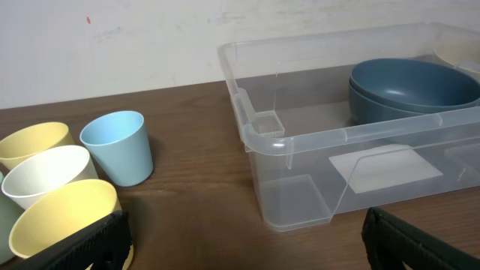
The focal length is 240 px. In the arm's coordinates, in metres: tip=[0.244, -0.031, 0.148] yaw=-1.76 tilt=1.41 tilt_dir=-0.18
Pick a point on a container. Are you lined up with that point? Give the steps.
Container: pixel (334, 167)
Spot straight below the gripper: below the image
Error right in the image ≈ 0.078 m
Error up in the image ≈ 0.097 m
Image right, in the arm's axes = (cos(yaw), sin(yaw)) = (cos(-1.76), sin(-1.76)) = (-0.188, -0.982)
Image up, in the arm's axes = (-sin(yaw), cos(yaw)) = (0.982, -0.188)
Move = error right * image right + error up * image up = 0.078 * (-0.188, -0.982) + 0.097 * (0.982, -0.188) = (0.081, -0.095) m
Target = tip + move = (0.244, -0.031) + (0.081, -0.095) = (0.325, -0.126) m
Length of the move = sqrt(0.081^2 + (-0.095)^2) = 0.125 m
Lined up (within 0.02 m)? 0.125 >= 0.02, so no
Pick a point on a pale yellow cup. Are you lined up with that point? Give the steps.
Pale yellow cup: pixel (43, 136)
Spot straight below the gripper: below the image
Error right in the image ≈ -0.266 m
Error up in the image ≈ 0.204 m
Image right, in the arm's axes = (cos(yaw), sin(yaw)) = (cos(-1.76), sin(-1.76)) = (-0.188, -0.982)
Image up, in the arm's axes = (-sin(yaw), cos(yaw)) = (0.982, -0.188)
Move = error right * image right + error up * image up = -0.266 * (-0.188, -0.982) + 0.204 * (0.982, -0.188) = (0.250, 0.223) m
Target = tip + move = (0.244, -0.031) + (0.250, 0.223) = (0.494, 0.192) m
Length of the move = sqrt(0.250^2 + 0.223^2) = 0.335 m
Lined up (within 0.02 m)? 0.335 >= 0.02, so no
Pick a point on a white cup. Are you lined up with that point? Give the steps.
White cup: pixel (61, 166)
Spot straight below the gripper: below the image
Error right in the image ≈ -0.215 m
Error up in the image ≈ 0.152 m
Image right, in the arm's axes = (cos(yaw), sin(yaw)) = (cos(-1.76), sin(-1.76)) = (-0.188, -0.982)
Image up, in the arm's axes = (-sin(yaw), cos(yaw)) = (0.982, -0.188)
Move = error right * image right + error up * image up = -0.215 * (-0.188, -0.982) + 0.152 * (0.982, -0.188) = (0.190, 0.183) m
Target = tip + move = (0.244, -0.031) + (0.190, 0.183) = (0.434, 0.152) m
Length of the move = sqrt(0.190^2 + 0.183^2) = 0.264 m
Lined up (within 0.02 m)? 0.264 >= 0.02, so no
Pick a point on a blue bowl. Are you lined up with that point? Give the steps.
Blue bowl: pixel (414, 85)
Spot straight below the gripper: below the image
Error right in the image ≈ 0.291 m
Error up in the image ≈ 0.325 m
Image right, in the arm's axes = (cos(yaw), sin(yaw)) = (cos(-1.76), sin(-1.76)) = (-0.188, -0.982)
Image up, in the arm's axes = (-sin(yaw), cos(yaw)) = (0.982, -0.188)
Move = error right * image right + error up * image up = 0.291 * (-0.188, -0.982) + 0.325 * (0.982, -0.188) = (0.264, -0.347) m
Target = tip + move = (0.244, -0.031) + (0.264, -0.347) = (0.508, -0.378) m
Length of the move = sqrt(0.264^2 + (-0.347)^2) = 0.436 m
Lined up (within 0.02 m)? 0.436 >= 0.02, so no
